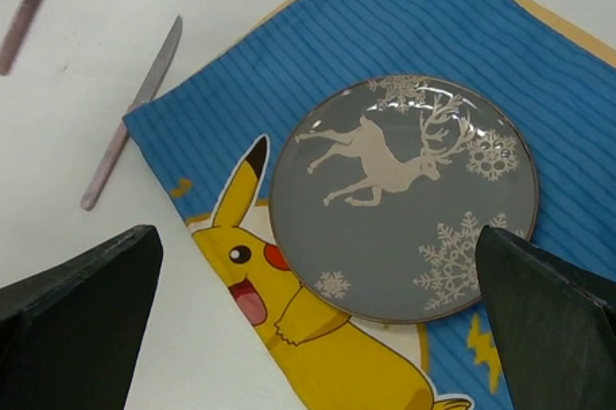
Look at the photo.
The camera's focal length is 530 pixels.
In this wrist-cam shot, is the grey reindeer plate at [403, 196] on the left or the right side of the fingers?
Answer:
right
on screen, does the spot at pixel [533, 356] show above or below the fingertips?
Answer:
below
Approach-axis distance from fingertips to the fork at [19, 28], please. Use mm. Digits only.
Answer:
261
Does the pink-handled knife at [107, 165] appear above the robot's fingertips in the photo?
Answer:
yes
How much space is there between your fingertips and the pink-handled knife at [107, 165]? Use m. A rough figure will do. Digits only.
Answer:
0.43
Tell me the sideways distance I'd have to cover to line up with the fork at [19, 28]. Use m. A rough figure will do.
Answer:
left 0.23
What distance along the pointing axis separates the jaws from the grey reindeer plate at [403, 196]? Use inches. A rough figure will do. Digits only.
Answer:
7
